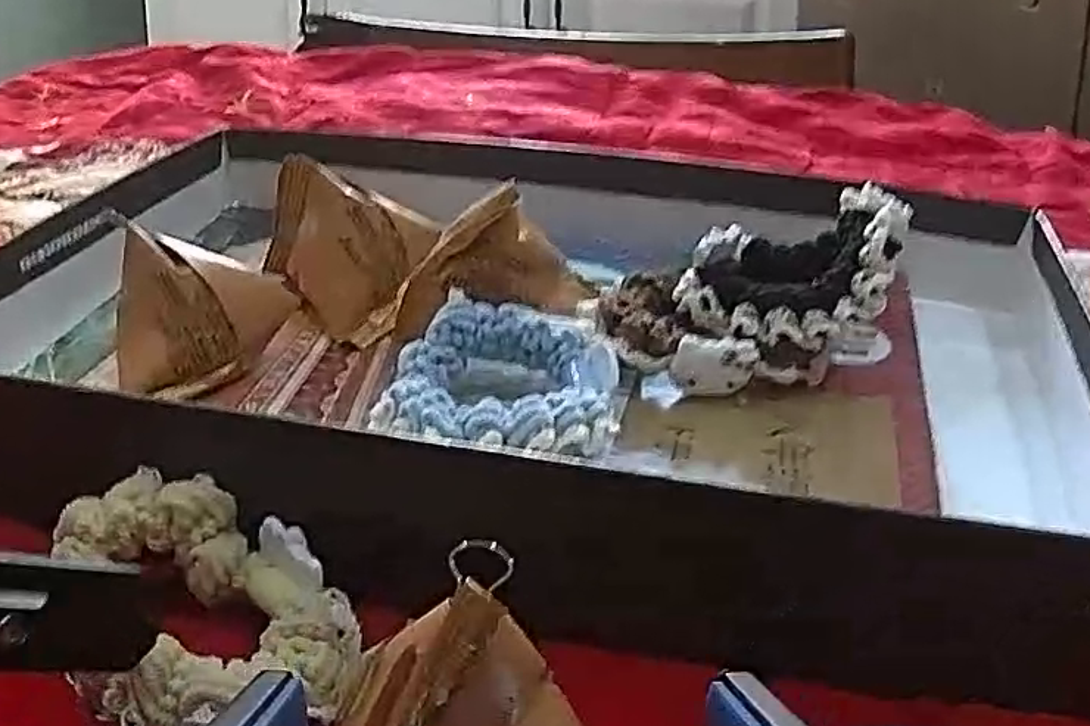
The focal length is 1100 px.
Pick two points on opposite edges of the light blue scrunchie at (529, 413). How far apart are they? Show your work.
True size ≈ 5.8 cm
Edges: (398, 357), (617, 398)
Size in the image = √((617 - 398)² + (398 - 357)²) = 223 px
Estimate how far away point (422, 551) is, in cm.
22.0
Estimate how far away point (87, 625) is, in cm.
17.2
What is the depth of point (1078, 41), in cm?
123.8
